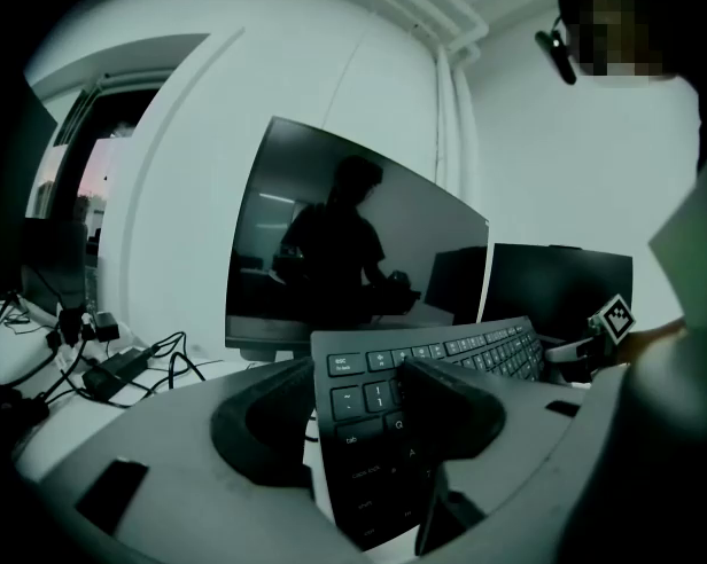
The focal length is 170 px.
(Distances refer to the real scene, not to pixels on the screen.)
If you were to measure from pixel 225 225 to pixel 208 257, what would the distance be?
8.9 cm

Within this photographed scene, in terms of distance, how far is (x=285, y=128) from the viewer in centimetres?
20.5

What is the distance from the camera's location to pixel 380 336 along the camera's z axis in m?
0.102

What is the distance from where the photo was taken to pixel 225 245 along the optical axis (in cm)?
36.7

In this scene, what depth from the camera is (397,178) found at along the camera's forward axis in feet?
0.961

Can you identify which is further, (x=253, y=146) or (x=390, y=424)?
(x=253, y=146)

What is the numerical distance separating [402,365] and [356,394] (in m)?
0.032

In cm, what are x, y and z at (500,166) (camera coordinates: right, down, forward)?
(85.7, -67.3, 69.6)

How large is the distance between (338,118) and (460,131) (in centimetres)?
80.7

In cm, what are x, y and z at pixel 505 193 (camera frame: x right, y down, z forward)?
(83.8, -49.0, 69.5)

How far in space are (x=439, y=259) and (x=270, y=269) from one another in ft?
1.097

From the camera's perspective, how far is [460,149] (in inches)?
28.28

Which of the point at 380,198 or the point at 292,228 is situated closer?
the point at 292,228

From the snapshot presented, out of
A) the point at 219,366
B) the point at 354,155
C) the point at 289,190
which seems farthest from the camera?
the point at 219,366

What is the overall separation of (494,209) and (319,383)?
1.144m

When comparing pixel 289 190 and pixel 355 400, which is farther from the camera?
pixel 289 190

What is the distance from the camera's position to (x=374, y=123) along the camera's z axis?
50.1cm

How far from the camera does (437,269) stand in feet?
1.180

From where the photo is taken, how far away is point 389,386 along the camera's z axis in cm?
9.0

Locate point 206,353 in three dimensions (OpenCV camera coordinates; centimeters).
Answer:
(-33.1, 16.2, 30.8)

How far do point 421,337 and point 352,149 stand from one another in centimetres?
30.6

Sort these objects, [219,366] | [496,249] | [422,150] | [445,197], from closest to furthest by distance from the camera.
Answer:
[219,366] → [445,197] → [496,249] → [422,150]

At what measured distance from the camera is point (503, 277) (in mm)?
511
